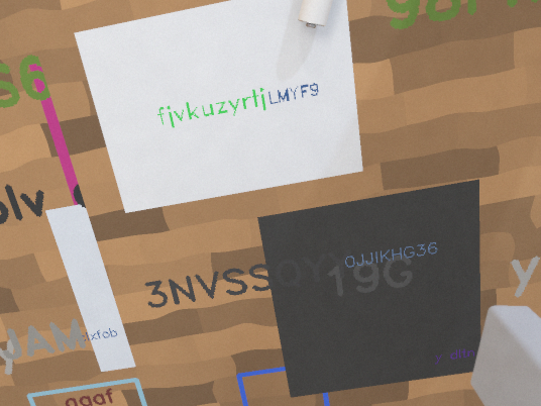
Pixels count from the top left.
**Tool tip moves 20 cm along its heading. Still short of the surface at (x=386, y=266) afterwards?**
No.

